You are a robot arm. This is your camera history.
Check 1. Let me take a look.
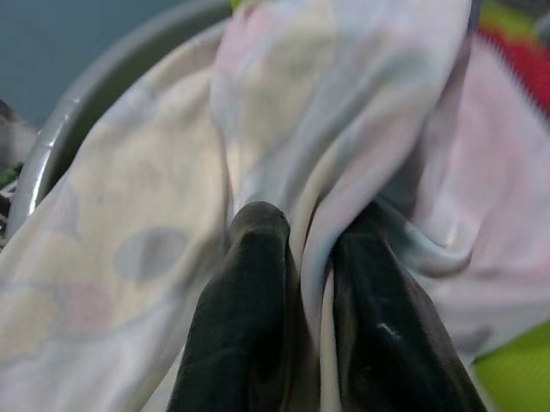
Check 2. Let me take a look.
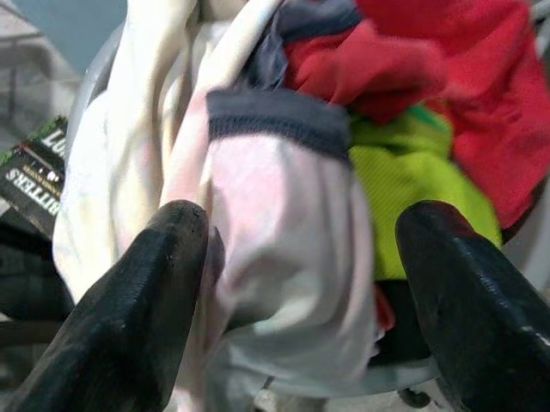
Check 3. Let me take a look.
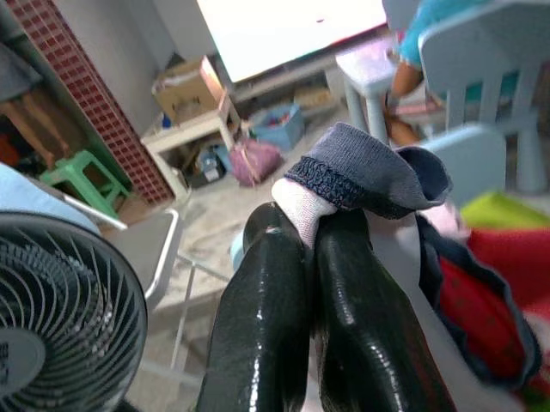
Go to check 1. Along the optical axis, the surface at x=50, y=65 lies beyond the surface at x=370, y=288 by 19.6 cm.
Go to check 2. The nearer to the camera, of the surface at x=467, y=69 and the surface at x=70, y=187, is the surface at x=70, y=187.
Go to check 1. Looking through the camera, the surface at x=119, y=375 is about 8.8 cm away.
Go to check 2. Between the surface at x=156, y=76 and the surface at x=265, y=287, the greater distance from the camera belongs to the surface at x=156, y=76.
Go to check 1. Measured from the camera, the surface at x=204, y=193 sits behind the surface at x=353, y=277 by 5.8 cm.
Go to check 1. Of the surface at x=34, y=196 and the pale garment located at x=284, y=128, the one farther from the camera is the surface at x=34, y=196.
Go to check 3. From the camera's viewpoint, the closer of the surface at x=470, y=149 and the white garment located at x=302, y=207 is the white garment located at x=302, y=207.
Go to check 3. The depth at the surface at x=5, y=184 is 87.4 cm.
